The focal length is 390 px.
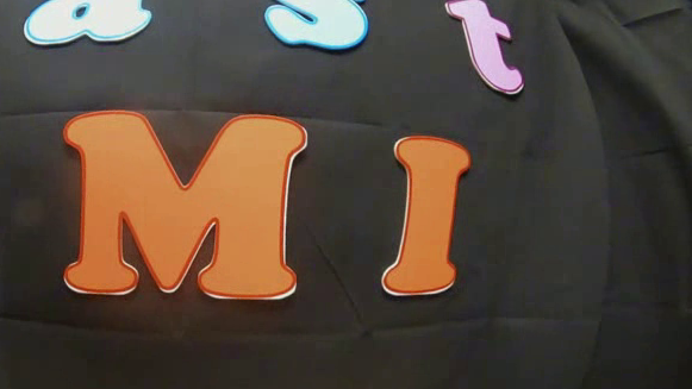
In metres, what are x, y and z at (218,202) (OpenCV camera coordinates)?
(-0.186, 0.013, 0.541)

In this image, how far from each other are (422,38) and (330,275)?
1.796 ft

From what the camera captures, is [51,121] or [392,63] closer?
[51,121]

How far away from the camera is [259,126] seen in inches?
22.43

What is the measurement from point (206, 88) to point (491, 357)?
805 millimetres

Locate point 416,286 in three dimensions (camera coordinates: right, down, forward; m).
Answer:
(0.131, 0.173, 0.653)

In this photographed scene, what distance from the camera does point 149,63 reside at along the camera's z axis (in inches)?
21.11

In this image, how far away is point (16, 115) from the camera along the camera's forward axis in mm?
452

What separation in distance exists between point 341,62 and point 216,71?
0.215 m

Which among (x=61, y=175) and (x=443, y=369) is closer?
(x=61, y=175)

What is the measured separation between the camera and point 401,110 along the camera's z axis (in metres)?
0.668

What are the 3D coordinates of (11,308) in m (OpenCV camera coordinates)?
(-0.557, 0.215, 0.437)

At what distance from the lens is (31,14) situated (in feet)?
1.558

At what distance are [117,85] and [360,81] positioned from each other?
1.330 ft

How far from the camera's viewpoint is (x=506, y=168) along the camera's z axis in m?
0.743

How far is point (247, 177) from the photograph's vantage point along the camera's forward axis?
55.8 centimetres

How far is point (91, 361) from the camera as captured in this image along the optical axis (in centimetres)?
48.6

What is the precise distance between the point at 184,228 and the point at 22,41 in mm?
520

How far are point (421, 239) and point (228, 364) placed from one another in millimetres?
411

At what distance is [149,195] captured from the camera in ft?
1.676
